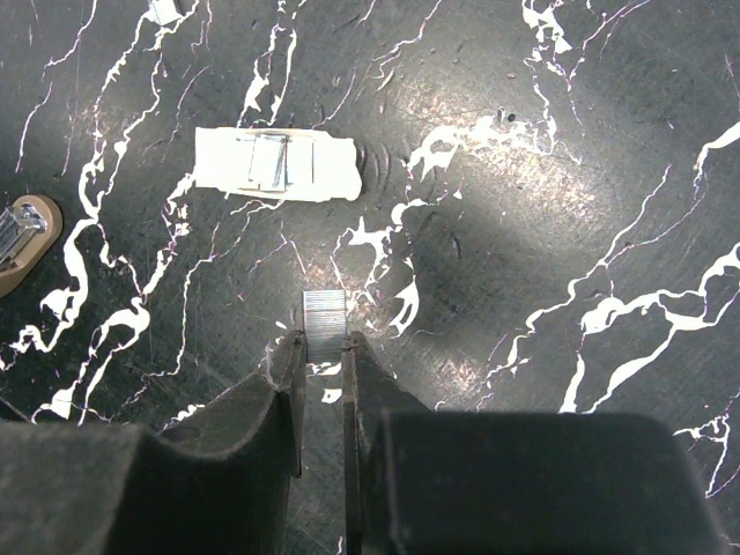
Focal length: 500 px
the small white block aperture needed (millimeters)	32
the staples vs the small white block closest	staples
